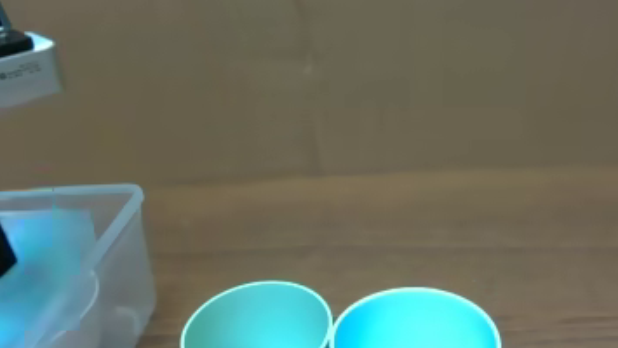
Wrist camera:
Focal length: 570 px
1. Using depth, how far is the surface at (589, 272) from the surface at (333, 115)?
11.6 inches
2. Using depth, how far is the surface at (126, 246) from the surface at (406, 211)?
10.8 inches
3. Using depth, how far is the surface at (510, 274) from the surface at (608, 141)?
9.0 inches
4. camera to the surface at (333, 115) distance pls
23.9 inches
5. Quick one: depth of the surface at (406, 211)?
21.4 inches
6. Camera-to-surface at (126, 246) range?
14.9 inches
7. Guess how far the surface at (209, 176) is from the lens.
26.0 inches
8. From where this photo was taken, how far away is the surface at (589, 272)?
16.7 inches
